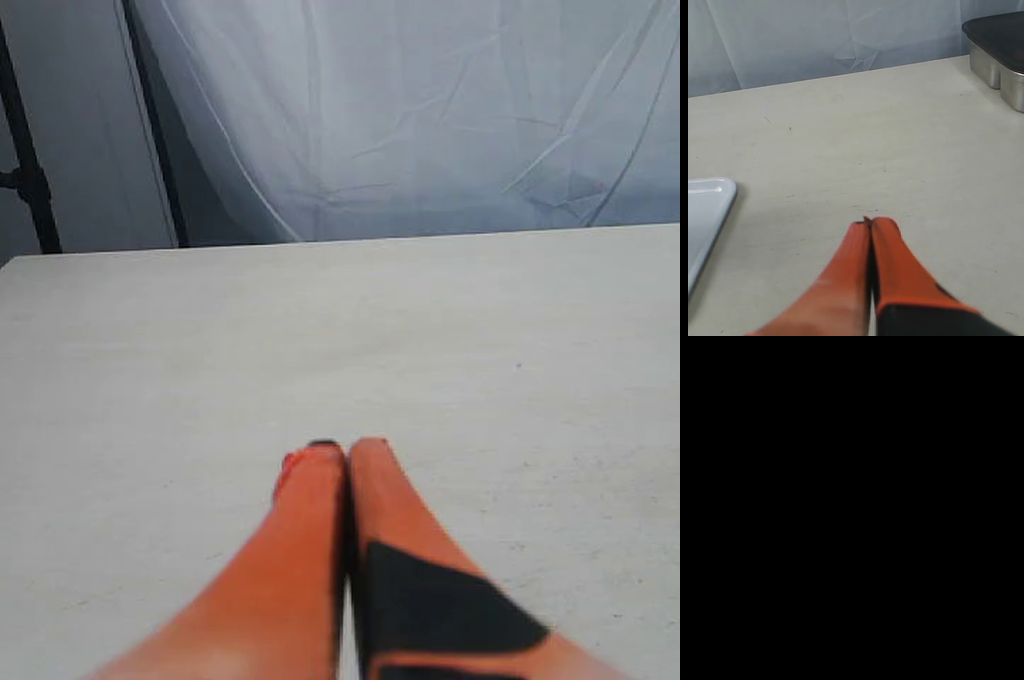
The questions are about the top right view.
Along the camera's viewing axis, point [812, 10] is 63.2 cm out.
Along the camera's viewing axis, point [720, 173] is 45.1 cm out.
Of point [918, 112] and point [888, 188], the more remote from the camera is point [918, 112].
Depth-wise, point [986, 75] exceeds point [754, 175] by 10.4 cm.
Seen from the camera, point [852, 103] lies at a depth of 56.0 cm.
